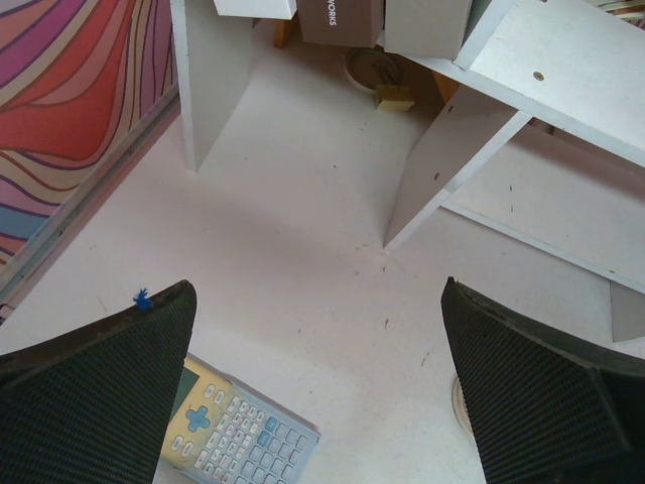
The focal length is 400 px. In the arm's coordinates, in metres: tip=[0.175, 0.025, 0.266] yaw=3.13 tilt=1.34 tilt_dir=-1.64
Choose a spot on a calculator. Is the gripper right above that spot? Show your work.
Calculator: pixel (237, 429)
Spot straight below the gripper: (251, 377)
Gap right in the image ≈ -0.010 m
Gap up in the image ≈ -0.045 m
Image right, in the arm's axes = (cos(yaw), sin(yaw)) = (cos(3.13), sin(3.13)) = (-1.000, 0.012)
Image up, in the arm's axes = (-sin(yaw), cos(yaw)) = (-0.012, -1.000)
Move = gap right * image right + gap up * image up = -0.010 * (-1.000, 0.012) + (-0.045) * (-0.012, -1.000) = (0.011, 0.045) m
New position = tip + move = (0.175, 0.025) + (0.011, 0.045) = (0.186, 0.070) m
Distance to move = sqrt(0.011^2 + 0.045^2) = 0.046 m
Lined up (within 0.02 m)? 0.046 >= 0.02, so no
